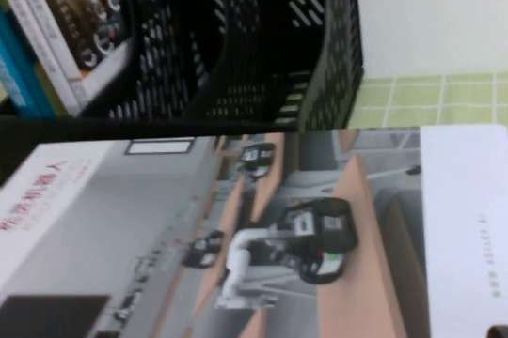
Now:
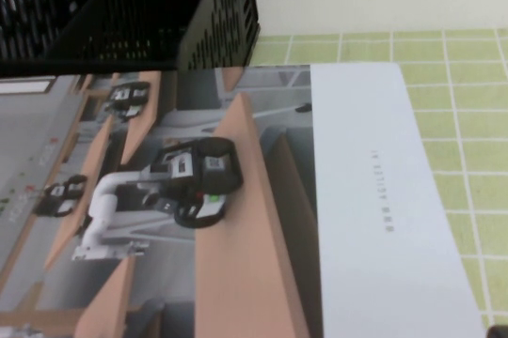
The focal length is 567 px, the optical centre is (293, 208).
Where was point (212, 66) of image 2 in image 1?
[324, 119]
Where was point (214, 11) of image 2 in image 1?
[328, 68]
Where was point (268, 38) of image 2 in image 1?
[372, 81]
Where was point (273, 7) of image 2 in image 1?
[378, 52]
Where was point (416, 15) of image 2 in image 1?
out of view
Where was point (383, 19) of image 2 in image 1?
[486, 60]
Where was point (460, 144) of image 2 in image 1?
out of view
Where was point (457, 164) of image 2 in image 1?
out of view
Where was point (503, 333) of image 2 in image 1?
on the gripper
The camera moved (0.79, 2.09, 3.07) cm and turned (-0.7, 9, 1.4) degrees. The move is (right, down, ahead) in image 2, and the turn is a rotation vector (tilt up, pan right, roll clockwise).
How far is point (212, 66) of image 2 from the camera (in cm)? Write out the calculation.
Match in image 1: (324, 119)
Lens distortion: small
Without the rotation = (324, 119) rotated by (0.7, -9, -1.4) degrees = (232, 112)
Parallax in y = 112 - 66 = 46 px
Pixels from centre = 112 - 208 = -96 px
Depth = (focal length * move down - pixels from centre * move ahead) / parallax = (567 * 2.09 - (-96) * 3.07) / 46 = (1185.03 - (-294.72)) / 46 = 1479.75 / 46 = 32.2 cm
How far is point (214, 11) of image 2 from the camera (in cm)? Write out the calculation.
Match in image 1: (328, 68)
Lens distortion: small
Without the rotation = (328, 68) rotated by (0.7, -9, -1.4) degrees = (235, 60)
Parallax in y = 60 - 11 = 49 px
Pixels from centre = 60 - 208 = -148 px
Depth = (focal length * move down - pixels from centre * move ahead) / parallax = (567 * 2.09 - (-148) * 3.07) / 49 = (1185.03 - (-454.36)) / 49 = 1639.39 / 49 = 33.5 cm
